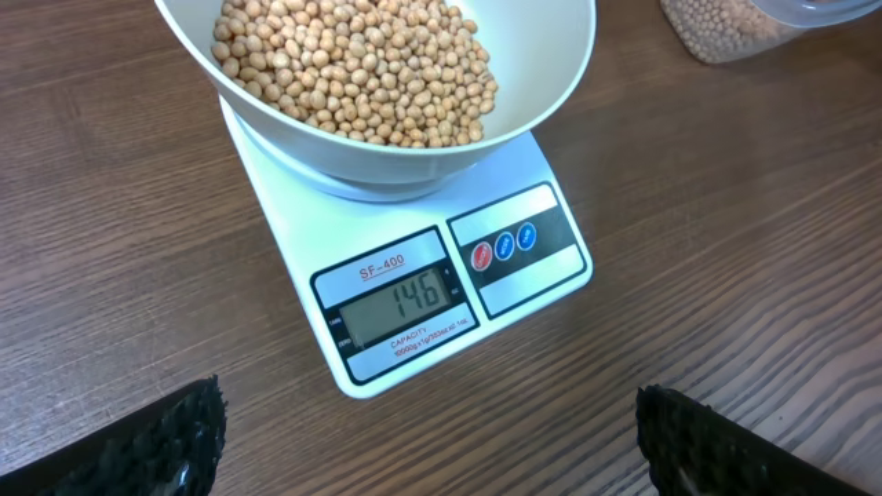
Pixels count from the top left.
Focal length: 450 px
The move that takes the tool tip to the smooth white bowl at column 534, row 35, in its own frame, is 0.04 metres right, 0.07 metres up and 0.17 metres forward.
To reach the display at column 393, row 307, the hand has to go left.
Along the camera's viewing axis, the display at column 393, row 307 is 0.21 metres out.
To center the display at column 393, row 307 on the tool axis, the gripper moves 0.02 metres left and 0.05 metres down.
